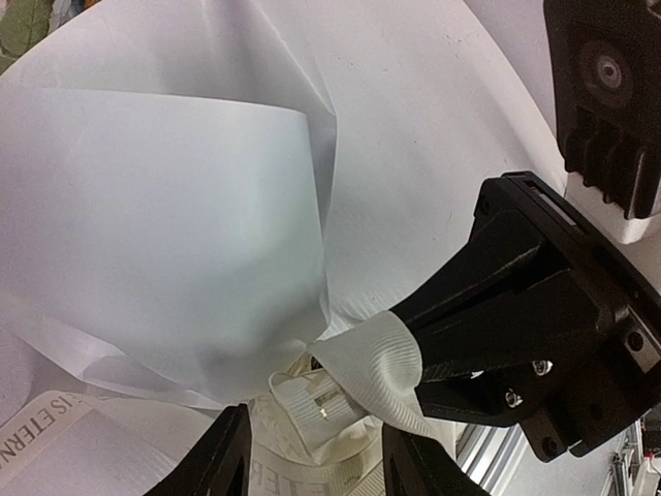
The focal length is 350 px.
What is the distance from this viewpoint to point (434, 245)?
0.28 m

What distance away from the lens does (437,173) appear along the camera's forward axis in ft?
1.00

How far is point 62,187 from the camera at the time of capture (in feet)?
0.20

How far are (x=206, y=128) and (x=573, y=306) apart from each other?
9.7 cm

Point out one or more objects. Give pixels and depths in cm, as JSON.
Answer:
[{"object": "paper", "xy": [156, 207], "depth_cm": 7.1}, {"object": "ribbon", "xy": [372, 357], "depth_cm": 7.5}]

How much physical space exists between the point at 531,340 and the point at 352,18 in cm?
33.9

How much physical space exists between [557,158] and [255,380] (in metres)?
0.59

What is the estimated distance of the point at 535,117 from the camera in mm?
475

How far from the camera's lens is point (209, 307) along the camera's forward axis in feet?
0.30

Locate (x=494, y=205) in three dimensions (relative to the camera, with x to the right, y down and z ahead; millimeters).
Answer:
(59, -12, 110)

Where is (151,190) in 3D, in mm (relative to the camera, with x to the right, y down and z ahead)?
(-37, -11, 69)

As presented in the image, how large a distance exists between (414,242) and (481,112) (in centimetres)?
22.5

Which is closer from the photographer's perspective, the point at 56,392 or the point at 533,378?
the point at 533,378

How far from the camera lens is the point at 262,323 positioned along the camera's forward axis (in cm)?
10.5

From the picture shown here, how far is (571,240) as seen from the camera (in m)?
0.09

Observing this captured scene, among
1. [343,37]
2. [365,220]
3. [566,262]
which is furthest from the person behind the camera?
[343,37]

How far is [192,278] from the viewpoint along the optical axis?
84 mm

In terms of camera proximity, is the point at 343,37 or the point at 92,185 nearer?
the point at 92,185
